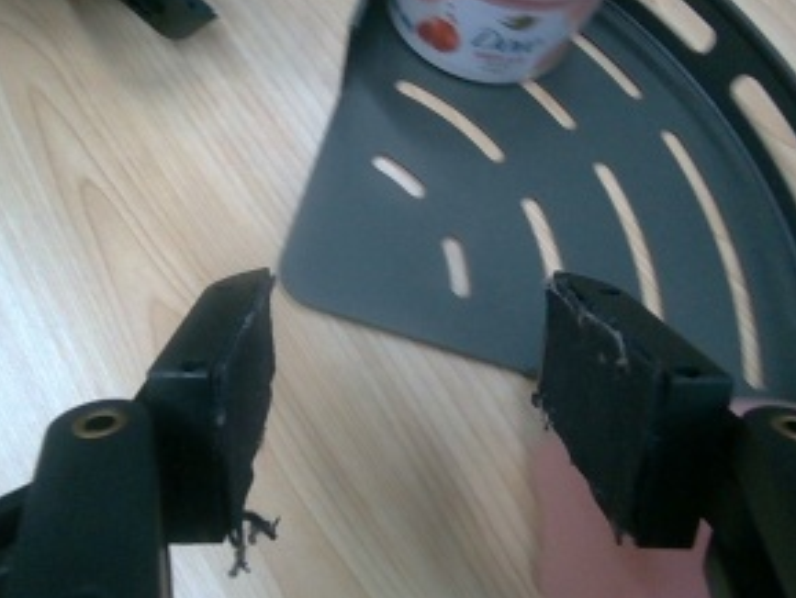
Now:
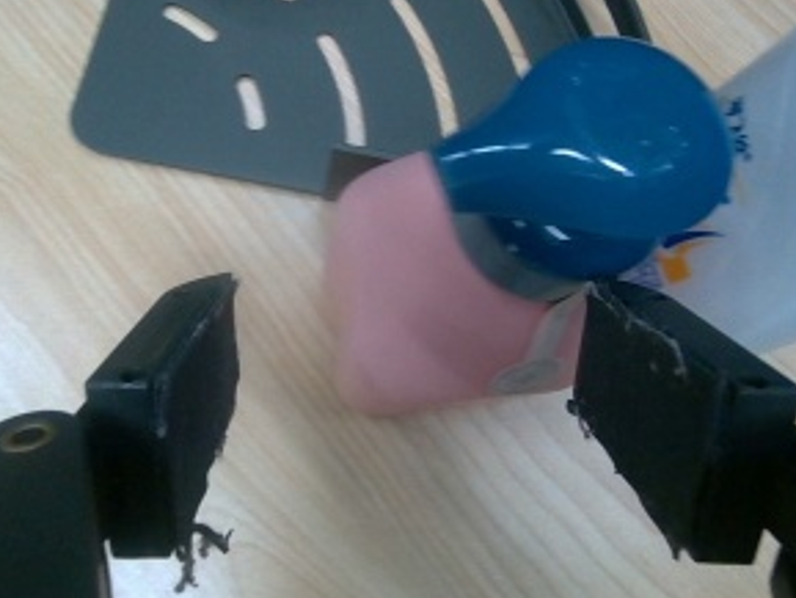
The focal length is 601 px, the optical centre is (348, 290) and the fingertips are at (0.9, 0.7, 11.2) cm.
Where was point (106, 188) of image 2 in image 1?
[308, 343]
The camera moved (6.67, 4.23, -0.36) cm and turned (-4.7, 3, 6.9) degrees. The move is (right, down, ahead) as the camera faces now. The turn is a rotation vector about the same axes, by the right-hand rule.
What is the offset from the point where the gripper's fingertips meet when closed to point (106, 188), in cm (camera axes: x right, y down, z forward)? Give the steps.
Match in image 1: (308, 343)
Lens distortion: small
Corrected for the turn = (308, 343) rotated by (4.7, -3, -6.9) degrees = (280, 300)
Disparity in x = 280 - 106 = 174 px
Pixels from centre = 280 - 348 = -68 px
Depth = (focal length * move right - pixels from centre * move ahead) / disparity = (601 * 6.67 - (-68) * (-0.36)) / 174 = (4008.67 - 24.48) / 174 = 3984.19 / 174 = 22.9 cm
Right of the camera = (x - centre x) * depth / focal length = (106 - 348) * 22.9 / 601 = -9.2 cm
Down from the camera = (y - centre y) * depth / focal length = (188 - 290) * 22.9 / 601 = -3.9 cm
Offset = (right, down, depth) - fingertips = (-9.2, -3.9, 22.9) - (0.9, 0.7, 11.2) = (-10.1, -4.6, 11.7) cm
Would closing now pinch that exact spot? no
